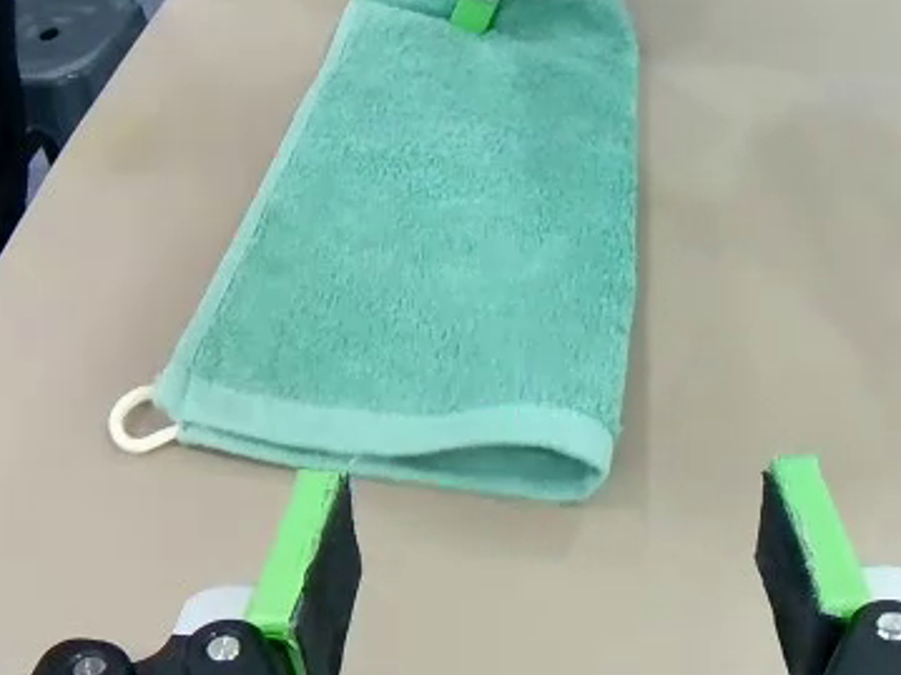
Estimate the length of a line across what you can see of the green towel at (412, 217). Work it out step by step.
Physical size: about 17.6 cm
Opposite edges: (257, 196), (632, 249)
Apparent size = sqrt((632 - 257)^2 + (249 - 196)^2) = 379 px
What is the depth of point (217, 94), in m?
0.466
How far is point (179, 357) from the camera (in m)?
0.345
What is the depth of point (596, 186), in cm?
43.9
